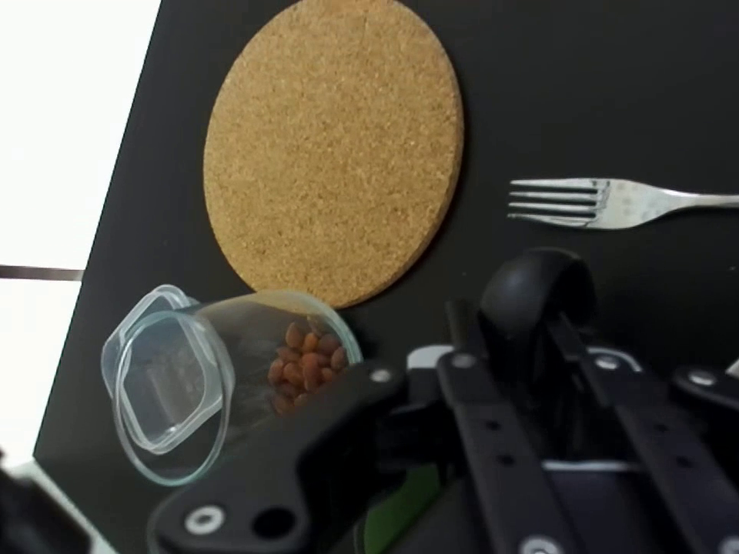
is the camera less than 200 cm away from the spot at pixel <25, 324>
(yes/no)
Yes

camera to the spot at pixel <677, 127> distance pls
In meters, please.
Around 0.239 m

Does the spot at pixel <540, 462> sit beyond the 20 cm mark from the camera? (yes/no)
No

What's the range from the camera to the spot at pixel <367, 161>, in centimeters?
Around 31.9 cm

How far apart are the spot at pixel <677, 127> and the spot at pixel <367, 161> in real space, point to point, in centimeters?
Around 15.7 cm

